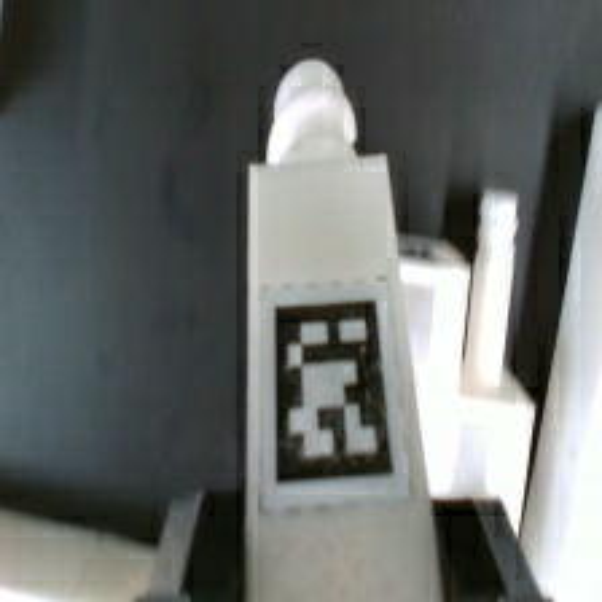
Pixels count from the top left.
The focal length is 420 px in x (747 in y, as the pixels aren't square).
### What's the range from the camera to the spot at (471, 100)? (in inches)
~7.2 inches

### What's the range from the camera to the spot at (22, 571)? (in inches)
~7.8 inches

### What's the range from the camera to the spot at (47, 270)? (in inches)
~7.5 inches

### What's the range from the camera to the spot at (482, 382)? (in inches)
~7.5 inches

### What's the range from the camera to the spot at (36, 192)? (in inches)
~7.4 inches

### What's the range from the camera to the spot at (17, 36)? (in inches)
~7.1 inches

